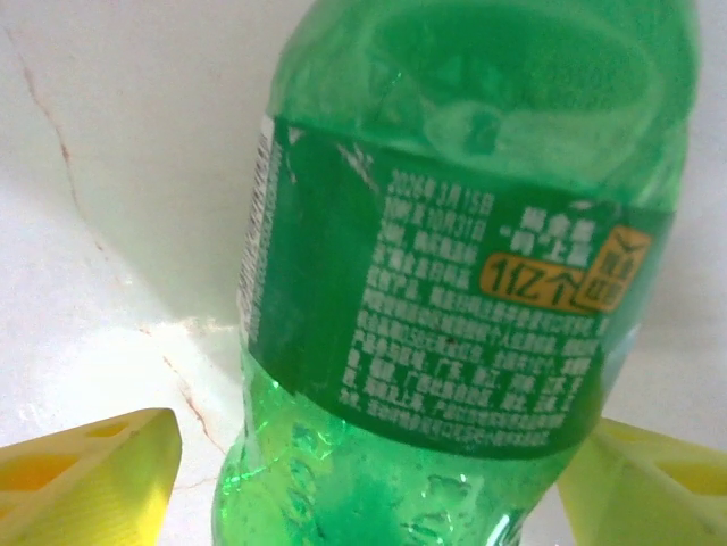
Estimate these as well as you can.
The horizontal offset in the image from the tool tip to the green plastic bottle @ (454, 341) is 1.2 centimetres to the right.
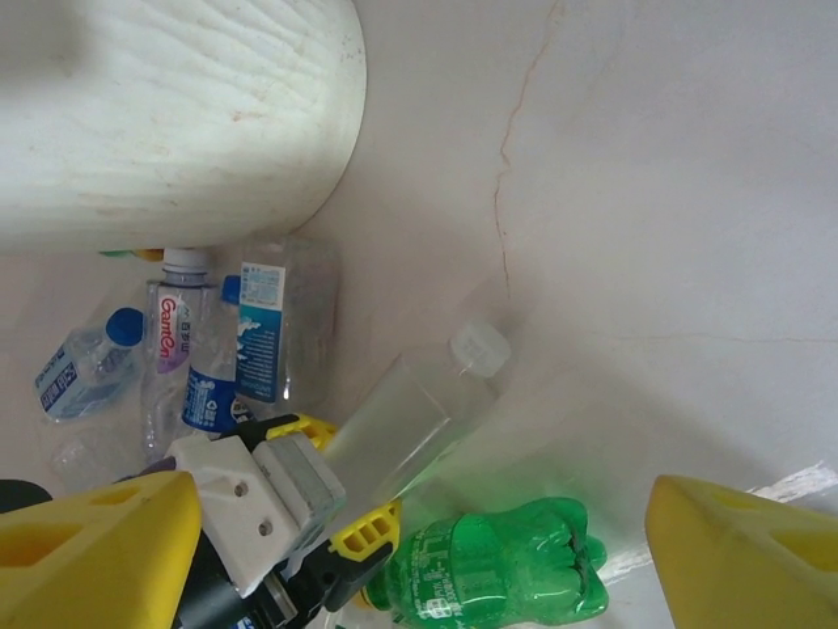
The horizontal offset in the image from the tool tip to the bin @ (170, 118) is 11.3 centimetres to the left.
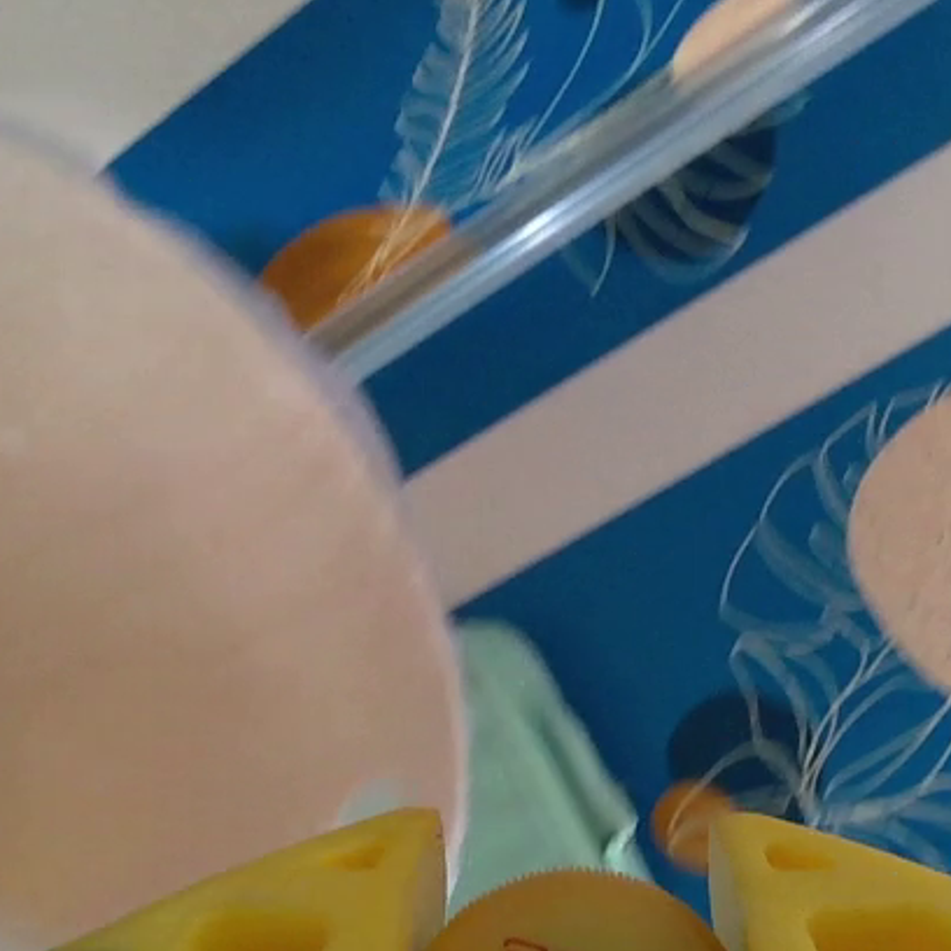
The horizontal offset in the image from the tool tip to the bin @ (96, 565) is 20.0 centimetres to the left.
